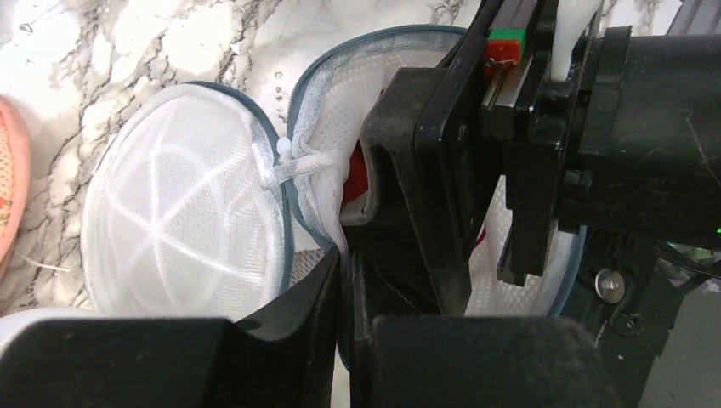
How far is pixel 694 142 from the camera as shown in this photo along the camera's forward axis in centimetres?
8.4

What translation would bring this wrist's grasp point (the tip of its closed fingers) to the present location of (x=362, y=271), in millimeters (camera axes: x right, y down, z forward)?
(7, 0, -38)

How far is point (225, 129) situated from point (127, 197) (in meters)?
0.070

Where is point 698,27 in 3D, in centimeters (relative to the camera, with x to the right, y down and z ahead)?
(37.7, -20.4, 41.2)

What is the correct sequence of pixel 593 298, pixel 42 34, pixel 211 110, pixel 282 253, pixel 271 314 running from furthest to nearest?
1. pixel 593 298
2. pixel 42 34
3. pixel 211 110
4. pixel 282 253
5. pixel 271 314

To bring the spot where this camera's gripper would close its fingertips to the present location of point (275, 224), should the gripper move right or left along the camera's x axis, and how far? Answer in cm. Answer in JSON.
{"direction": "left", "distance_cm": 3.1}

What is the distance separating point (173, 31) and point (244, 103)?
146 millimetres

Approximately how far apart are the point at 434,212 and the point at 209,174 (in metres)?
0.129

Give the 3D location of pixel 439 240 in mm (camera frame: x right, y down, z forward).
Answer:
(19, 8, 93)

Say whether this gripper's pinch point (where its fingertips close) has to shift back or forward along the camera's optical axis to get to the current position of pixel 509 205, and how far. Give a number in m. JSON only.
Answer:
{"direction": "back", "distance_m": 0.044}

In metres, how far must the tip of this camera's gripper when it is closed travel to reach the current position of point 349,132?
0.055

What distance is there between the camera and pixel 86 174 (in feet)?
0.783

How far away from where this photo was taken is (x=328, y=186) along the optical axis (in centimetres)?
15.1

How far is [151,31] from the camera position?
0.264 metres

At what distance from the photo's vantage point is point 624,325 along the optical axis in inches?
12.34

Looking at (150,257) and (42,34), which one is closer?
(150,257)

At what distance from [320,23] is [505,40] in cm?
25.5

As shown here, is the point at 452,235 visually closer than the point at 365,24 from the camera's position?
Yes

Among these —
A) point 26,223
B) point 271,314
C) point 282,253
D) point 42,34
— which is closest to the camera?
point 271,314

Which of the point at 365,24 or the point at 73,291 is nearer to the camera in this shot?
the point at 73,291

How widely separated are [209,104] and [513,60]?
0.497 feet

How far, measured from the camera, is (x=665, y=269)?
1.094 ft

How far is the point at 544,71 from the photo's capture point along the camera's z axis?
84 millimetres

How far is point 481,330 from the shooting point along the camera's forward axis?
0.033 metres

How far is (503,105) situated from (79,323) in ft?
0.256

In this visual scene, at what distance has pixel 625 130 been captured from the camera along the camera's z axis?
90 millimetres

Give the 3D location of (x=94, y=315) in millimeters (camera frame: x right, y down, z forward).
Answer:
(-161, 64, 218)
